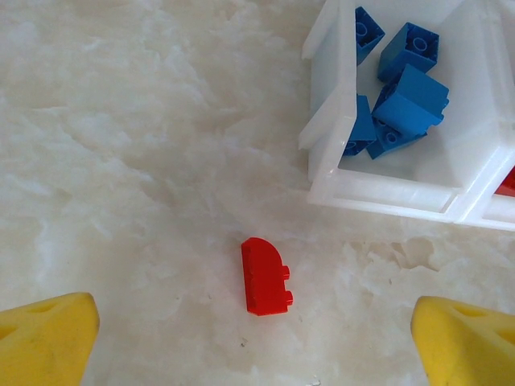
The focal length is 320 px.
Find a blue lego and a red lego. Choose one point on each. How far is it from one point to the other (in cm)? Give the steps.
Blue lego: at (414, 46), depth ~ 26.3 cm
Red lego: at (265, 273), depth ~ 19.7 cm
Gap in the image plane ~ 21.5 cm
Depth gap = 26.3 - 19.7 = 6.6 cm
Distance = sqrt(gap in the image plane**2 + depth gap**2) = sqrt(21.5**2 + 6.6**2) = 22.5 cm
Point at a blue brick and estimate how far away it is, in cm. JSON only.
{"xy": [412, 102], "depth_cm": 22.7}
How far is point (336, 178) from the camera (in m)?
0.21
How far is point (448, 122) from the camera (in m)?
0.25
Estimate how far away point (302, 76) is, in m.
0.28
